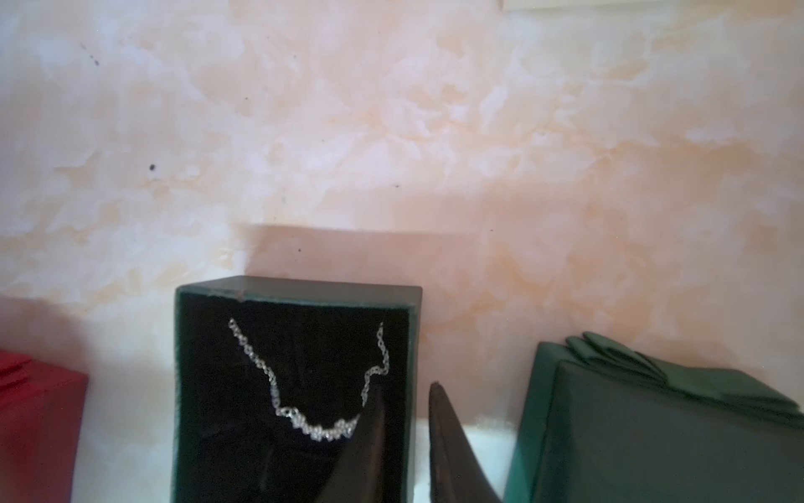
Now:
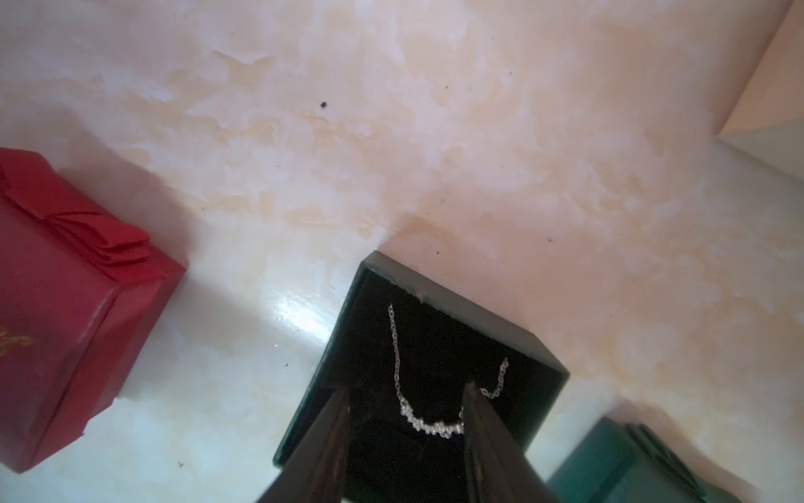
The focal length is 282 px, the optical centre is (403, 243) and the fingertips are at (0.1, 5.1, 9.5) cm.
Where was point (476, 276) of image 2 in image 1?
[343, 256]
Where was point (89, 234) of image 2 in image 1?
out of view
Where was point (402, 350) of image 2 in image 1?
[270, 361]
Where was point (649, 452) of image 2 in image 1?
[586, 358]
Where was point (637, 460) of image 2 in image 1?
[572, 375]
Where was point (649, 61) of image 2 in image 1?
out of view
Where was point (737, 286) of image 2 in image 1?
[606, 138]
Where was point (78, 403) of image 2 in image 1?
out of view
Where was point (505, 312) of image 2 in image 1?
[386, 278]
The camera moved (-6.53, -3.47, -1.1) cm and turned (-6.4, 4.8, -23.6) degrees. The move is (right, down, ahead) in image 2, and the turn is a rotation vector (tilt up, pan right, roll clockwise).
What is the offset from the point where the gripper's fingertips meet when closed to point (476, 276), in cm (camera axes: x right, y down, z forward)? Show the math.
Match in image 1: (343, 256)
Lens distortion: small
Corrected for the turn = (343, 256) rotated by (6.4, -4.8, 23.6) degrees = (324, 195)
Parallax in x = 324 - 476 = -152 px
Pixels from centre = 324 - 403 = -79 px
Depth = (focal length * move right - pixels from centre * move ahead) / parallax = (282 * (-6.53) - (-79) * (-1.1)) / (-152) = (-1841.46 - 86.9) / (-152) = -1928.36 / (-152) = 12.7 cm
Right of the camera = (x - centre x) * depth / focal length = (476 - 403) * 12.7 / 282 = 3.3 cm
Down from the camera = (y - centre y) * depth / focal length = (276 - 243) * 12.7 / 282 = 1.5 cm
From the fingertips = (right, down, depth) - fingertips = (3.3, 1.5, 12.7) - (0.1, 5.1, 9.5) = (3.2, -3.6, 3.2) cm
Between the fingers? no
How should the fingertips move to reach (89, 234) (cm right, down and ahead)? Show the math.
Match in image 1: out of view, so can't triangulate
Estimated depth ~ 10.3 cm
Right of the camera = (x - centre x) * depth / focal length = (89 - 403) * 10.3 / 282 = -11.5 cm
Down from the camera = (y - centre y) * depth / focal length = (234 - 243) * 10.3 / 282 = -0.3 cm
From the fingertips = (right, down, depth) - fingertips = (-11.5, -0.3, 10.3) - (0.1, 5.1, 9.5) = (-11.6, -5.4, 0.8) cm
Between the fingers? no
